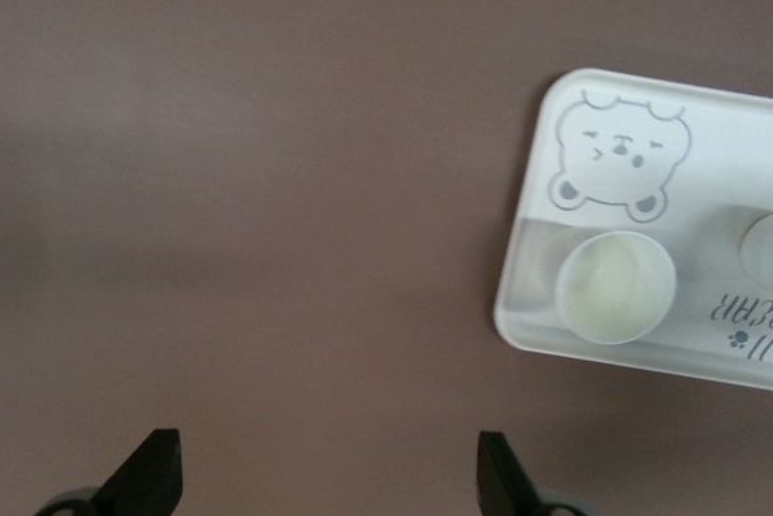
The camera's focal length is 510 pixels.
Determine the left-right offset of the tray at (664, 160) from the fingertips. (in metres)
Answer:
Best guess: 0.242 metres to the right.
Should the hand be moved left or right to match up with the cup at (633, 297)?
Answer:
Looks like right.
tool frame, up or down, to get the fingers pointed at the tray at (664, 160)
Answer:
Move the gripper up.
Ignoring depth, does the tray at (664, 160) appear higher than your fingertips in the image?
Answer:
Yes.
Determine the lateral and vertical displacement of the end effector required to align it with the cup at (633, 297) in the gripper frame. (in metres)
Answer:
The gripper should go 0.187 metres to the right and 0.028 metres up.
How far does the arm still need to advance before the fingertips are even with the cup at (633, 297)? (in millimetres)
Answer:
About 164 millimetres.
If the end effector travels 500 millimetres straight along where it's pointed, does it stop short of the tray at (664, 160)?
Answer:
no
